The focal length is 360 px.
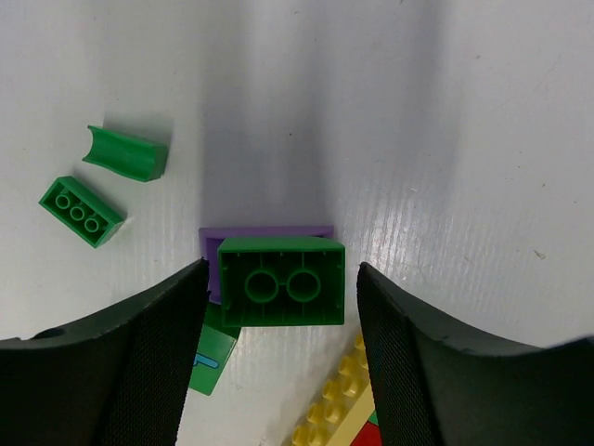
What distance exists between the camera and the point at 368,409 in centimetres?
16.2

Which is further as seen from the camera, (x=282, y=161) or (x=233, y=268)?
(x=282, y=161)

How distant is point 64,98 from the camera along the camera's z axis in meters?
0.161

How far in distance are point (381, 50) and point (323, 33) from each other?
2.7 cm

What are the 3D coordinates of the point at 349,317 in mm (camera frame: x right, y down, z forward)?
(27, 47, 185)

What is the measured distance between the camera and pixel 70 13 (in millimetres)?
153

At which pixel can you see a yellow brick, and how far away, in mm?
[336,409], 170 mm

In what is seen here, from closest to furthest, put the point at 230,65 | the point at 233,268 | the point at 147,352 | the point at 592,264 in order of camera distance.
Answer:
the point at 147,352, the point at 233,268, the point at 230,65, the point at 592,264

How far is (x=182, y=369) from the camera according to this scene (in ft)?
0.385

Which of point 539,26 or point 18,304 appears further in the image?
point 18,304

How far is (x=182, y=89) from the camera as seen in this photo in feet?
0.526

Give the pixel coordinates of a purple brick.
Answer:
(269, 232)

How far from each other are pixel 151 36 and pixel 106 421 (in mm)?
149

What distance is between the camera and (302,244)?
13.7 centimetres

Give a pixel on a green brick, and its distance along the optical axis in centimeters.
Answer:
[281,286], 14.3 centimeters

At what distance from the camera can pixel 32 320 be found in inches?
7.24

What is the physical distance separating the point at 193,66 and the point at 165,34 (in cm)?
1.7

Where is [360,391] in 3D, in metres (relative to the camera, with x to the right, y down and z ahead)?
(0.029, 0.075, 0.162)

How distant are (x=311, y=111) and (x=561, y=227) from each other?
0.134 meters

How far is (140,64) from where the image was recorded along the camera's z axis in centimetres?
15.8
